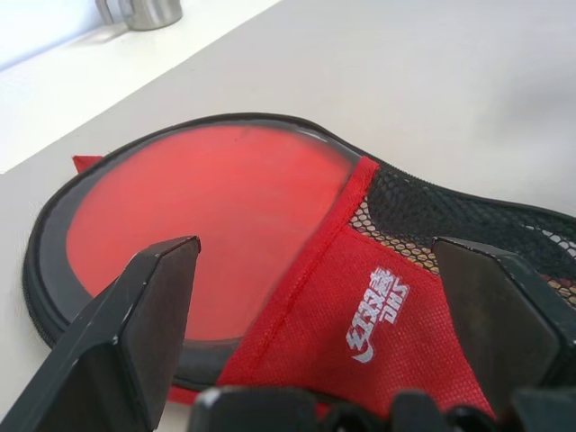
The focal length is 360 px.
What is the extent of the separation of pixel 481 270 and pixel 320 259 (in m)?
0.075

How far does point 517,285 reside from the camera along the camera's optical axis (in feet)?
0.222

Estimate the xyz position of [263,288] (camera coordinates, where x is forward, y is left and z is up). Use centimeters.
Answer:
(14.7, 1.0, -2.8)

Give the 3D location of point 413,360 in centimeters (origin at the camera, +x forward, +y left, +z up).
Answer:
(11.2, -4.0, -4.5)

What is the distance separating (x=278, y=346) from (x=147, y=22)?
1.873 ft

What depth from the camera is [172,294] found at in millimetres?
80

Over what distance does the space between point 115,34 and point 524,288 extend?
0.645 meters

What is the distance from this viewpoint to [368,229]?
16.0cm

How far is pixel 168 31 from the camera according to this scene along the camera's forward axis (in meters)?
0.513

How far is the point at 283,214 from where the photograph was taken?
0.181m

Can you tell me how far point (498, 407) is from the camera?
7.2 cm

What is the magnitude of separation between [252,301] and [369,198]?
3.01 inches

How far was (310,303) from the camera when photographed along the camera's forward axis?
13.2 centimetres

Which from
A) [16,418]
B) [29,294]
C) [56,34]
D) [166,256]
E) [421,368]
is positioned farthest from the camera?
[56,34]

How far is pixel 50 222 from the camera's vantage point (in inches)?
7.75

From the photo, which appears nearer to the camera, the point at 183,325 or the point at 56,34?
the point at 183,325

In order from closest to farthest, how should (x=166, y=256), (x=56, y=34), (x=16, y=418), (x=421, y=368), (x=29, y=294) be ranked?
(x=16, y=418) < (x=166, y=256) < (x=421, y=368) < (x=29, y=294) < (x=56, y=34)

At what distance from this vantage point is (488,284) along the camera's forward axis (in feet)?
0.250

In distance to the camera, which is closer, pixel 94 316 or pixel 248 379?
pixel 94 316

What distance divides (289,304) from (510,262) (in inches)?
3.11

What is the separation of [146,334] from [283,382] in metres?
0.062

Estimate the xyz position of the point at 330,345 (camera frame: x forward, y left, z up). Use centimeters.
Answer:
(12.0, -1.4, -4.3)
